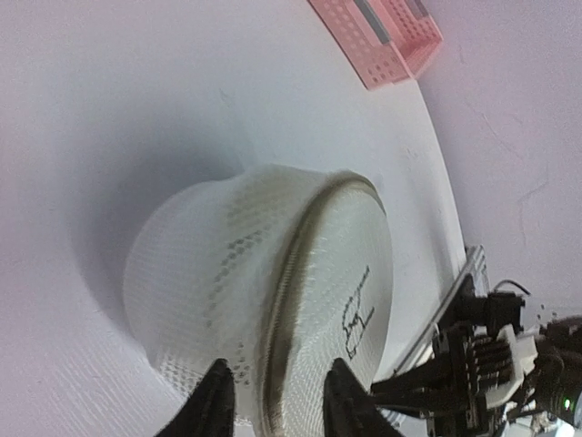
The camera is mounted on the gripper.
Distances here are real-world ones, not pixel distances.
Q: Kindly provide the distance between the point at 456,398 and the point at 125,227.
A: 288 mm
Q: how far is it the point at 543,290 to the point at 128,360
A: 833 mm
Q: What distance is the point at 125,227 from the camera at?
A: 218 mm
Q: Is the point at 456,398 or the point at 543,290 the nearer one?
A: the point at 456,398
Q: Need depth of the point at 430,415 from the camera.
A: 191 mm
